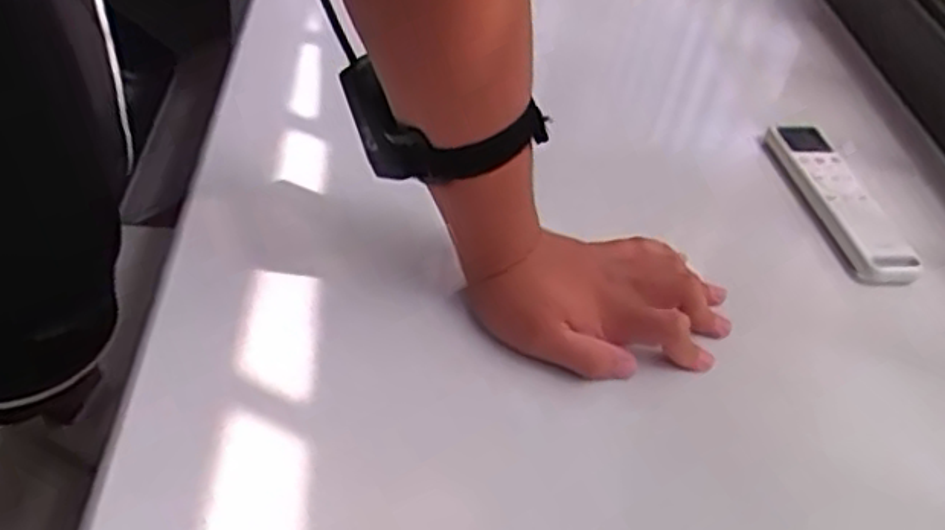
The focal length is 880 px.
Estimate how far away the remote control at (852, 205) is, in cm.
63.2
